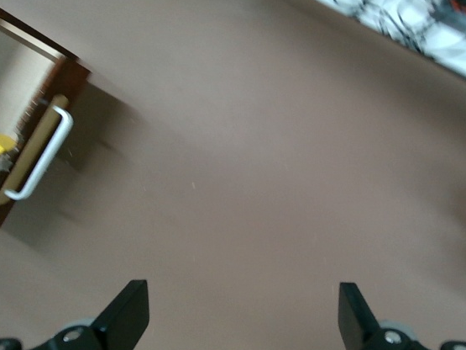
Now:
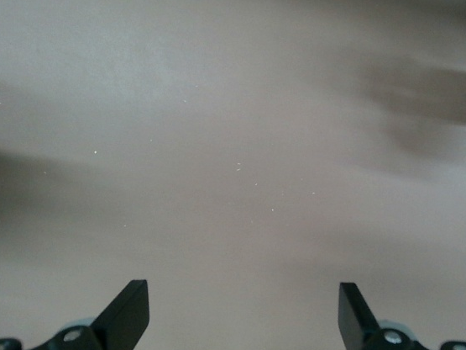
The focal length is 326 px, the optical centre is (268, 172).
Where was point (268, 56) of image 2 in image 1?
[370, 150]
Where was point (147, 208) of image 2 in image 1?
[219, 248]
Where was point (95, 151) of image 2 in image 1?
[193, 183]
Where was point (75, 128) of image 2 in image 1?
[185, 158]
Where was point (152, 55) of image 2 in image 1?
[271, 119]
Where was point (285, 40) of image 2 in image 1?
[389, 141]
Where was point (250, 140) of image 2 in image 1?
[332, 218]
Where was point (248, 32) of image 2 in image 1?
[360, 125]
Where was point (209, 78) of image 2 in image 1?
[313, 153]
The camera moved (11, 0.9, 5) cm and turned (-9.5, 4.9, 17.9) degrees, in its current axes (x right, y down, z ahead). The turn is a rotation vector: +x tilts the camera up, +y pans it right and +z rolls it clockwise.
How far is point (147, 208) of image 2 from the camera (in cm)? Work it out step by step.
In image 1: (219, 248)
Lens distortion: small
Corrected for the turn = (219, 248) rotated by (9.5, -4.9, -17.9) degrees = (209, 209)
Disparity in x = 209 - 147 = 62 px
Pixels from centre = 209 - 268 = -59 px
Depth = (focal length * move right - pixels from centre * move ahead) / disparity = (326 * 11 - (-59) * 5) / 62 = (3586 - (-295)) / 62 = 3881 / 62 = 62.6 cm
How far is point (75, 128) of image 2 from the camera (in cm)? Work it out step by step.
In image 1: (185, 158)
Lens distortion: small
Corrected for the turn = (185, 158) rotated by (9.5, -4.9, -17.9) degrees = (145, 135)
Disparity in x = 145 - 75 = 70 px
Pixels from centre = 145 - 268 = -123 px
Depth = (focal length * move right - pixels from centre * move ahead) / disparity = (326 * 11 - (-123) * 5) / 70 = (3586 - (-615)) / 70 = 4201 / 70 = 60.0 cm
